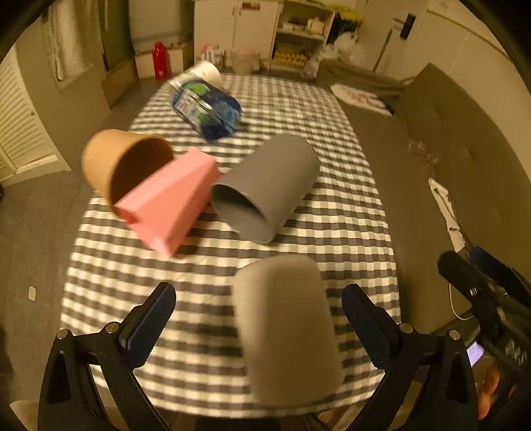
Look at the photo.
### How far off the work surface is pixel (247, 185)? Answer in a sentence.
Its height is 6.7 centimetres.

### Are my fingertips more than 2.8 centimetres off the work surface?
Yep

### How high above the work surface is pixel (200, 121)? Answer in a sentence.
It's 4.3 centimetres up.

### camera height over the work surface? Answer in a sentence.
The camera is at 18.9 centimetres.

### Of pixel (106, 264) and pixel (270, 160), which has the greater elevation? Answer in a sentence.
Pixel (270, 160) is higher.

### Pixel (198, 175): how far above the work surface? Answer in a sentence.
Its height is 4.9 centimetres.

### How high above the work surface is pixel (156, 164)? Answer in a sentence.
Its height is 3.6 centimetres.

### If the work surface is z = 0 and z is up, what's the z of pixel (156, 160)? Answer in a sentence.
Its height is 3.9 centimetres.

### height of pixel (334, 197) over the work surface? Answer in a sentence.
Its height is 0.0 centimetres.

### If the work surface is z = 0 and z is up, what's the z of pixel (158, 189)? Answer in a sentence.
Its height is 5.9 centimetres.

